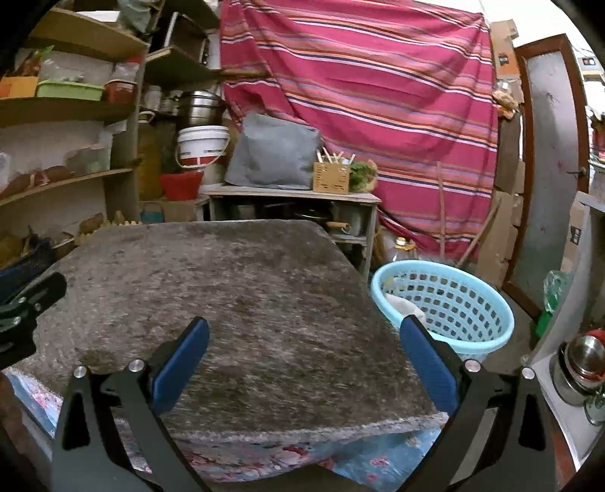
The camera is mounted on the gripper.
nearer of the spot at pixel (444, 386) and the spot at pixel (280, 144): the spot at pixel (444, 386)
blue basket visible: yes
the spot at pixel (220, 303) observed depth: 11 inches
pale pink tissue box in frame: no
